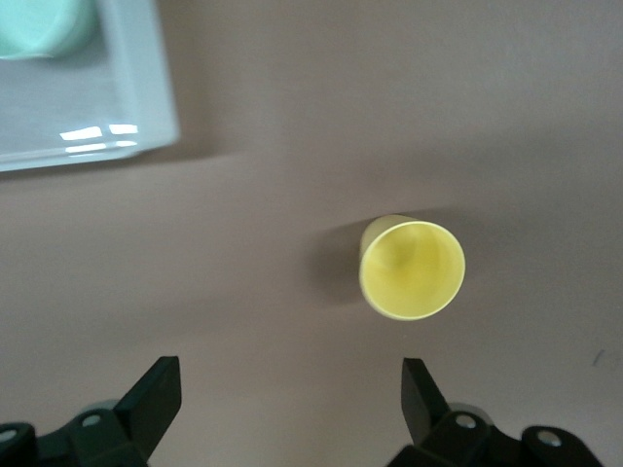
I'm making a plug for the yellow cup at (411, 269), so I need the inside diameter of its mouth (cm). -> 7.3 centimetres
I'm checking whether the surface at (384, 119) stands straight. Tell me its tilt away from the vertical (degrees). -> 90 degrees
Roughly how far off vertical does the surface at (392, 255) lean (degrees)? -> 85 degrees
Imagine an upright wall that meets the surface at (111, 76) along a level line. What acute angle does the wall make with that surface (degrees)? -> 90 degrees
